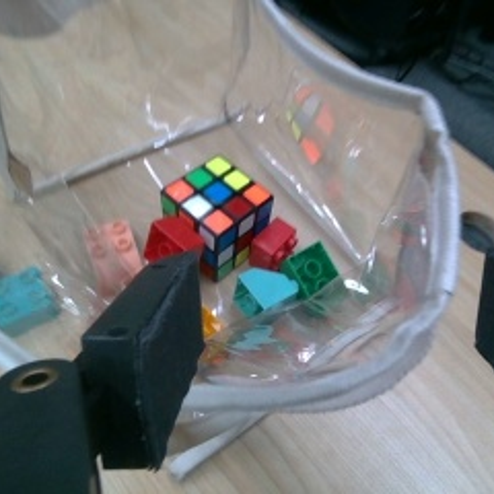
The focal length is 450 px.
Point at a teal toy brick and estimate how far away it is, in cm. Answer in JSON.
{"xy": [21, 303], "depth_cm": 27.8}
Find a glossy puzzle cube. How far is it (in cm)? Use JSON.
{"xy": [221, 202], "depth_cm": 30.3}
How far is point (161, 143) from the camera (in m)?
0.401
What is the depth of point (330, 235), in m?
0.378
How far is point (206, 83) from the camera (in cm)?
46.5
